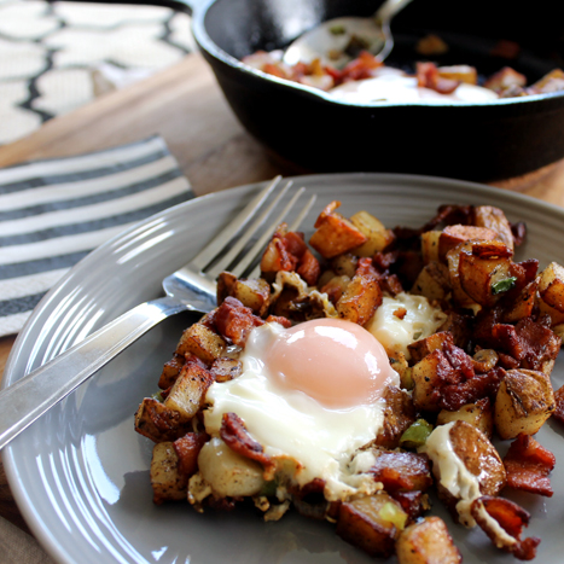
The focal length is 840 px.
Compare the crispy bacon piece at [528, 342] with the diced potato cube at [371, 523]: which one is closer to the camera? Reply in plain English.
The nearer one is the diced potato cube.
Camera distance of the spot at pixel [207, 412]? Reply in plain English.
The depth is 27.6 cm.
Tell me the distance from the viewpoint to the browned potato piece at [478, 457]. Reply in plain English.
I'd estimate 26.3 cm.
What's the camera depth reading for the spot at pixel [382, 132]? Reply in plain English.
It's roughly 36.6 cm from the lens.
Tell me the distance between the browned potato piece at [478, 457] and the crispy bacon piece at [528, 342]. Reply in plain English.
Roughly 5.6 cm.
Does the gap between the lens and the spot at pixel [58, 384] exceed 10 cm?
yes
